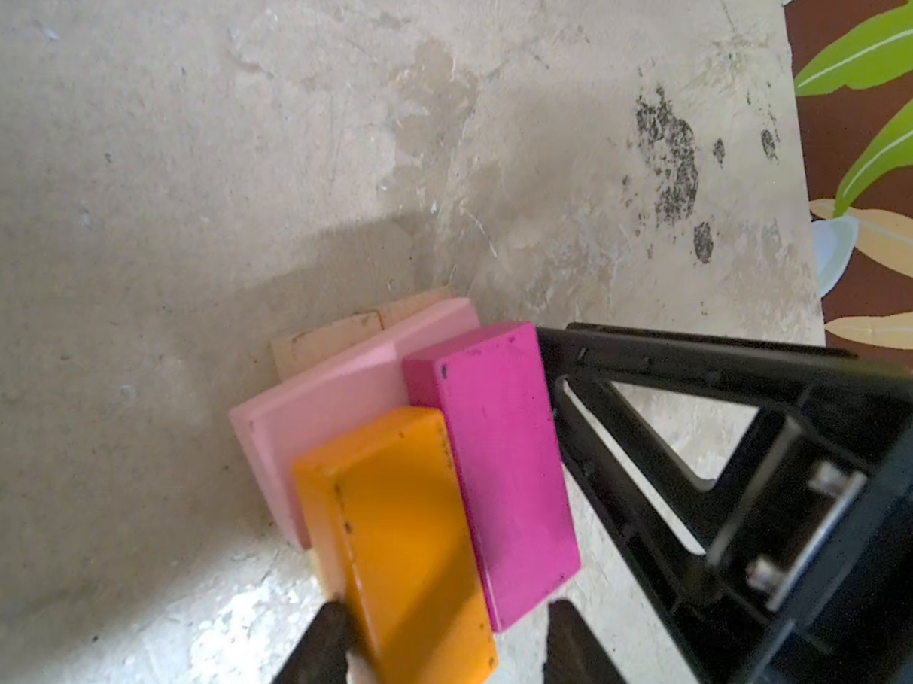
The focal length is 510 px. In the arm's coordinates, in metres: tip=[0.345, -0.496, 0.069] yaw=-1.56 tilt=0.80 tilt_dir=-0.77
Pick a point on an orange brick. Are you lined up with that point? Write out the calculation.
Orange brick: pixel (400, 571)
Going straight down, the gripper lands at: (426, 626)
Error right in the picture ≈ -0.006 m
Error up in the picture ≈ 0.010 m
Picture right, in the arm's axes = (cos(yaw), sin(yaw)) = (cos(-1.56), sin(-1.56)) = (0.011, -1.000)
Picture up, in the arm's axes = (-sin(yaw), cos(yaw)) = (1.000, 0.011)
Move = error right × picture right + error up × picture up = -0.006 × (0.011, -1.000) + 0.010 × (1.000, 0.011) = (0.010, 0.006) m
Goal = tip + move = (0.345, -0.496) + (0.010, 0.006) = (0.355, -0.490) m
Length of the move = √(0.010² + 0.006²) = 0.012 m
Lined up (within 0.02 m)? 0.012 < 0.02, so yes
